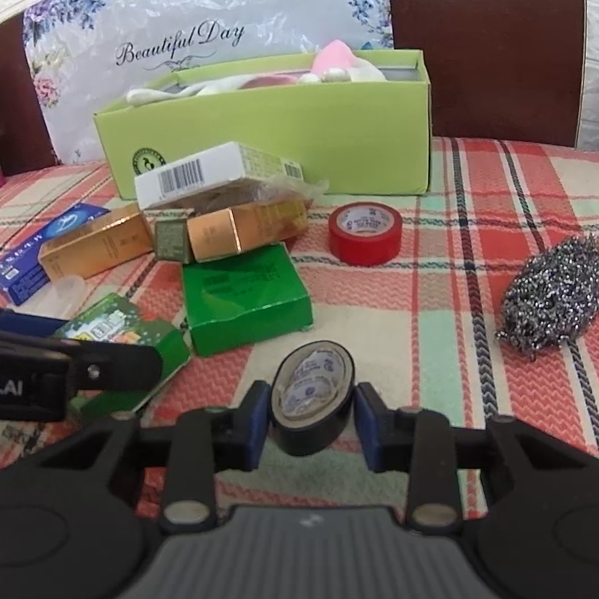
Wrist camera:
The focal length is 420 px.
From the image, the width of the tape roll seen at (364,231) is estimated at 4.4 cm.
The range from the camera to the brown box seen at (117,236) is 26.8 cm.
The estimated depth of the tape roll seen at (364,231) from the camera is 25.4 cm.
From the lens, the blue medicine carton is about 25.7 cm away.
